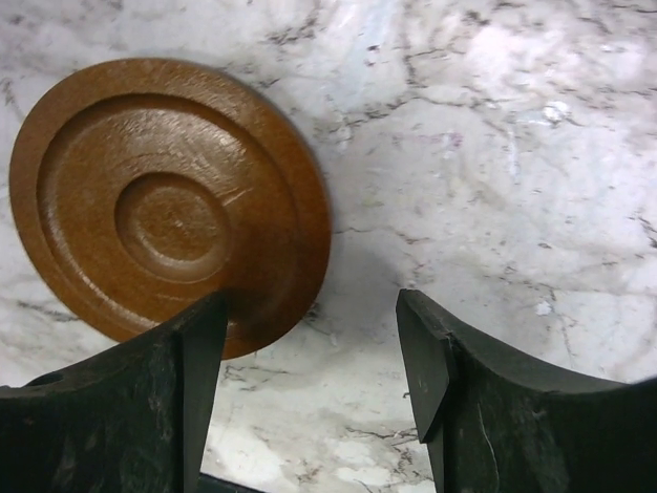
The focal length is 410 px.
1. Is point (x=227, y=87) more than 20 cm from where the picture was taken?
No.
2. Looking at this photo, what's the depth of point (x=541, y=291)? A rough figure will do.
It's about 0.15 m away.
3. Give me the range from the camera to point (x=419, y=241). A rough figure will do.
Looks like 0.15 m.
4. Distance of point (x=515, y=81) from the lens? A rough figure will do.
It's about 0.13 m away.
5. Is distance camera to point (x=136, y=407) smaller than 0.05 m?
No.
